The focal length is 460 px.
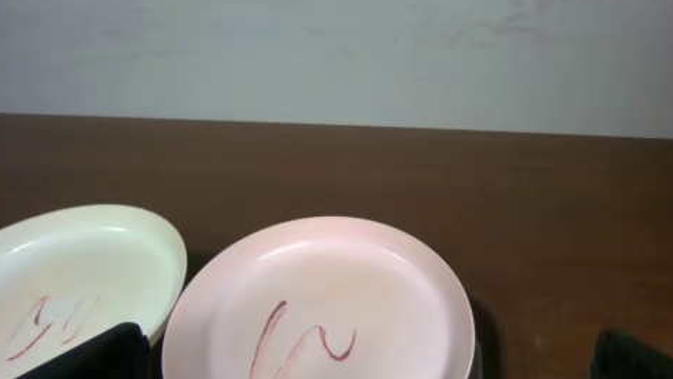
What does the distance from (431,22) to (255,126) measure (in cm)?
25.9

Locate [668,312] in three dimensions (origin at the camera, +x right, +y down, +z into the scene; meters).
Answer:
(0.230, 0.086, 0.306)

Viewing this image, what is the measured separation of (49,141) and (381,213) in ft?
1.443

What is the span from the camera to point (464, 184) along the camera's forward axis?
463 mm

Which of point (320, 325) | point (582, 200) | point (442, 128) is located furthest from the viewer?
point (442, 128)

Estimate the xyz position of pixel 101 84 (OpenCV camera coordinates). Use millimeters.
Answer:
(-300, -135, 609)

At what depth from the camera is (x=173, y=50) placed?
0.570m

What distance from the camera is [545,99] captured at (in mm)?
523

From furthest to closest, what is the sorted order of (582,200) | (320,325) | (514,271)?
(582,200)
(514,271)
(320,325)

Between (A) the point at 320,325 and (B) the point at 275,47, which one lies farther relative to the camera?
(B) the point at 275,47

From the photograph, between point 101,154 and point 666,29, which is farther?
point 101,154

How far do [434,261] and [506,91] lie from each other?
0.298 m

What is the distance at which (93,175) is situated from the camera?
511mm

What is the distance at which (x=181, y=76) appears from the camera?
0.585 m

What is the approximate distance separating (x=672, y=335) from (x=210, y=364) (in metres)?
0.294

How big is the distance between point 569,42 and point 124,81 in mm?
537

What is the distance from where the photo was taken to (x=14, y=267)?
36.1 cm

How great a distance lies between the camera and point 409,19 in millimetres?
505

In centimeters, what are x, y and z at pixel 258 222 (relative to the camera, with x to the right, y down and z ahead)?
(-6.9, 3.0, 42.2)

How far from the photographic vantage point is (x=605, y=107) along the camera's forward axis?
0.516 meters

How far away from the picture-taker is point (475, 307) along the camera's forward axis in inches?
12.65

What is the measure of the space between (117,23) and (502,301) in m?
0.530

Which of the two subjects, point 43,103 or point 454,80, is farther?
point 43,103
